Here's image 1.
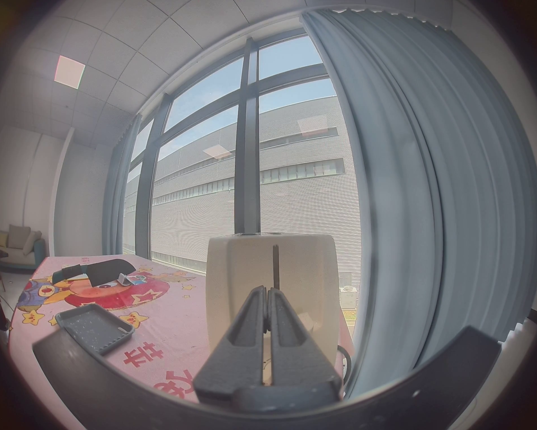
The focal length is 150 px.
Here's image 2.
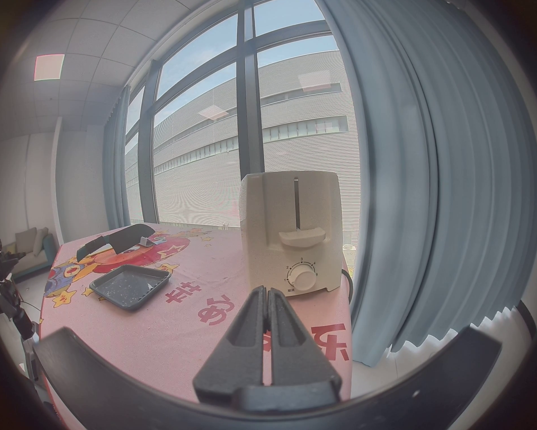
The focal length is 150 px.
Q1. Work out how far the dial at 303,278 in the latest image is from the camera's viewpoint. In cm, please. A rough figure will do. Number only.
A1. 16

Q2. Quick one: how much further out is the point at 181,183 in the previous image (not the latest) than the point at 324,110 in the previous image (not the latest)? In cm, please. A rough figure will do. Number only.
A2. 46

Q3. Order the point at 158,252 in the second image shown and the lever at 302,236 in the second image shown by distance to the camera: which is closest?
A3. lever at 302,236 in the second image shown

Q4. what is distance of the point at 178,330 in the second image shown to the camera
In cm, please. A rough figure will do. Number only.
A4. 12

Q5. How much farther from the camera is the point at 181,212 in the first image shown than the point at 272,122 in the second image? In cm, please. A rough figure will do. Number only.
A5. 42

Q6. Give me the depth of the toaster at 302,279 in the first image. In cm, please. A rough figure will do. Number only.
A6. 12

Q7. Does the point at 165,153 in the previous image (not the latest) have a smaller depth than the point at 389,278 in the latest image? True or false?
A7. False.

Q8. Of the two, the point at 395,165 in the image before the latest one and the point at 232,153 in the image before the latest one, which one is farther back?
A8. point at 232,153 in the image before the latest one

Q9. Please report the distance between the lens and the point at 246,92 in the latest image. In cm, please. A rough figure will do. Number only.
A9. 67

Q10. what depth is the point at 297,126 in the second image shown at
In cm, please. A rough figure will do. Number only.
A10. 66

